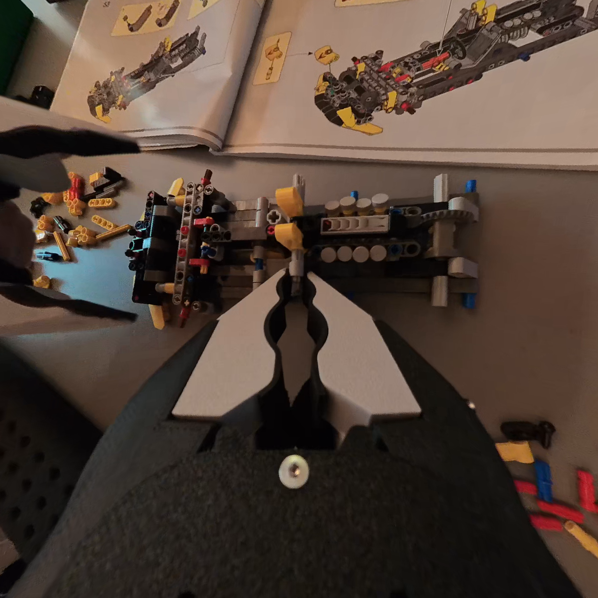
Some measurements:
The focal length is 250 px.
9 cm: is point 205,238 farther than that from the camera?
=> yes
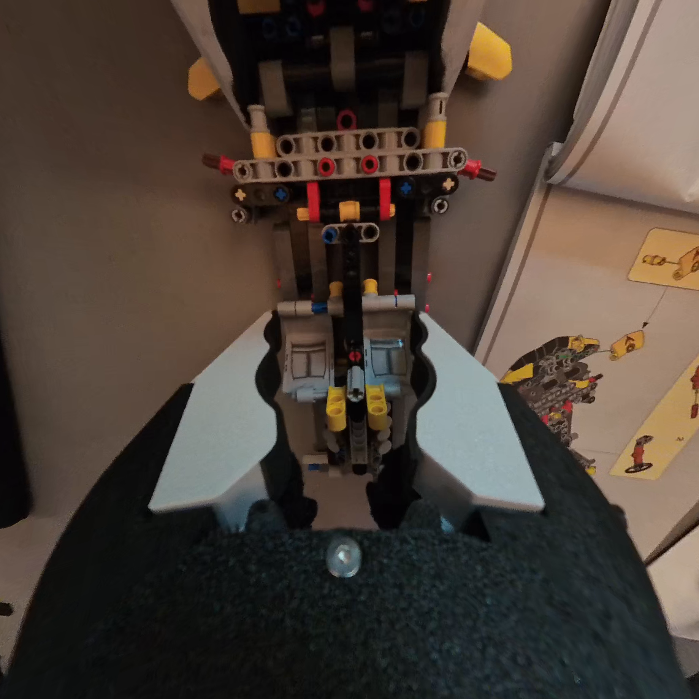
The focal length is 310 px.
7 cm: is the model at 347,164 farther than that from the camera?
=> yes
